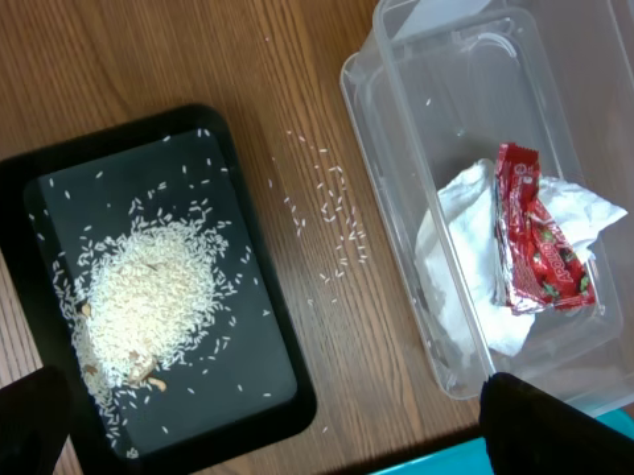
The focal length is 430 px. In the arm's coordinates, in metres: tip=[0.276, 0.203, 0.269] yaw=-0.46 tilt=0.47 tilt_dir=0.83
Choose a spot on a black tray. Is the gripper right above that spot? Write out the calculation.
Black tray: at (193, 429)
Going straight down, the gripper lands at: (234, 276)
Gap right in the image ≈ -0.034 m
Gap up in the image ≈ -0.132 m
Image right, in the arm's axes = (cos(yaw), sin(yaw)) = (cos(-0.46), sin(-0.46)) = (0.896, -0.444)
Image up, in the arm's axes = (-sin(yaw), cos(yaw)) = (0.444, 0.896)
Move = gap right × image right + gap up × image up = -0.034 × (0.896, -0.444) + (-0.132) × (0.444, 0.896) = (-0.089, -0.103) m
Target = tip + move = (0.276, 0.203) + (-0.089, -0.103) = (0.187, 0.100) m
Length of the move = √((-0.089)² + (-0.103)²) = 0.136 m
Lined up (within 0.02 m)? 0.136 ≥ 0.02, so no
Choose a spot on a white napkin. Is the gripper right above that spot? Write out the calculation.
White napkin: at (584, 213)
Going straight down, the gripper lands at: (234, 276)
Gap right in the image ≈ 0.278 m
Gap up in the image ≈ 0.055 m
Image right, in the arm's axes = (cos(yaw), sin(yaw)) = (cos(-0.46), sin(-0.46)) = (0.896, -0.444)
Image up, in the arm's axes = (-sin(yaw), cos(yaw)) = (0.444, 0.896)
Move = gap right × image right + gap up × image up = 0.278 × (0.896, -0.444) + 0.055 × (0.444, 0.896) = (0.274, -0.074) m
Target = tip + move = (0.276, 0.203) + (0.274, -0.074) = (0.550, 0.129) m
Length of the move = √(0.274² + (-0.074)²) = 0.284 m
Lined up (within 0.02 m)? 0.284 ≥ 0.02, so no
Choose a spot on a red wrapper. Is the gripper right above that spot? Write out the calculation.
Red wrapper: at (543, 277)
Going straight down, the gripper lands at: (234, 276)
Gap right in the image ≈ 0.237 m
Gap up in the image ≈ 0.004 m
Image right, in the arm's axes = (cos(yaw), sin(yaw)) = (cos(-0.46), sin(-0.46)) = (0.896, -0.444)
Image up, in the arm's axes = (-sin(yaw), cos(yaw)) = (0.444, 0.896)
Move = gap right × image right + gap up × image up = 0.237 × (0.896, -0.444) + 0.004 × (0.444, 0.896) = (0.214, -0.102) m
Target = tip + move = (0.276, 0.203) + (0.214, -0.102) = (0.490, 0.101) m
Length of the move = √(0.214² + (-0.102)²) = 0.237 m
Lined up (within 0.02 m)? 0.237 ≥ 0.02, so no
